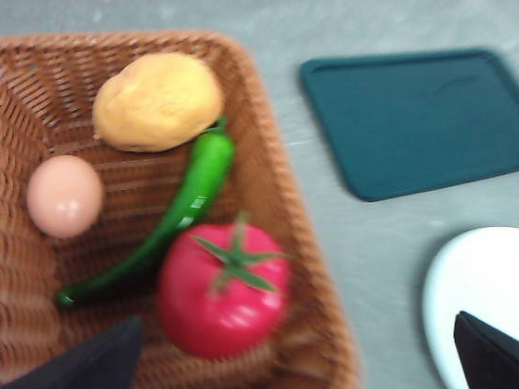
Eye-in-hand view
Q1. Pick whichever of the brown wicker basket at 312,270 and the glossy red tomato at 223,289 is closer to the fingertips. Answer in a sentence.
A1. Of the brown wicker basket at 312,270 and the glossy red tomato at 223,289, the fingers are closer to the glossy red tomato.

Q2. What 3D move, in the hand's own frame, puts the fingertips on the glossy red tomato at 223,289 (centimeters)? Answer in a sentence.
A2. Move 4.3 centimeters to the left, 4.4 centimeters down and 10.0 centimeters forward.

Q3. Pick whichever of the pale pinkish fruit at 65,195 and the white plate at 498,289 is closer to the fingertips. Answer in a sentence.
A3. Of the pale pinkish fruit at 65,195 and the white plate at 498,289, the fingers are closer to the pale pinkish fruit.

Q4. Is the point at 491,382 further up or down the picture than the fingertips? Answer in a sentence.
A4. In the picture, the point at 491,382 appears further down.

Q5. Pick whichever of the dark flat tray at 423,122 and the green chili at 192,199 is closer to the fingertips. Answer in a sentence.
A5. Of the dark flat tray at 423,122 and the green chili at 192,199, the fingers are closer to the green chili.

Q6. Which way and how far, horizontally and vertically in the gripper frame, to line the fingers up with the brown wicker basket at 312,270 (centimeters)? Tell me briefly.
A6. Go 0.7 centimeters to the right and 5.2 centimeters down.

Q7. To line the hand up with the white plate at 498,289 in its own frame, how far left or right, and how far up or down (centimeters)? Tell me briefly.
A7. Go 17.0 centimeters to the right and 11.1 centimeters down.

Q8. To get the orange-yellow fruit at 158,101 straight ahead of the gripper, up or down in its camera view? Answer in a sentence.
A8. For the fingers to point right at the orange-yellow fruit at 158,101, the wrist-cam view says move up.

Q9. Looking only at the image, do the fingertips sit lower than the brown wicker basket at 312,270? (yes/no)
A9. Yes.

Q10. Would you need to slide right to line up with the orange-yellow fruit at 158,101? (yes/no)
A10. No

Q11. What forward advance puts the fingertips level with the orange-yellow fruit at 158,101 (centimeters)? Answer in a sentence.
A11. The orange-yellow fruit at 158,101 lies ahead of the gripper tips, along the gripper axis, by 19.4 centimeters.

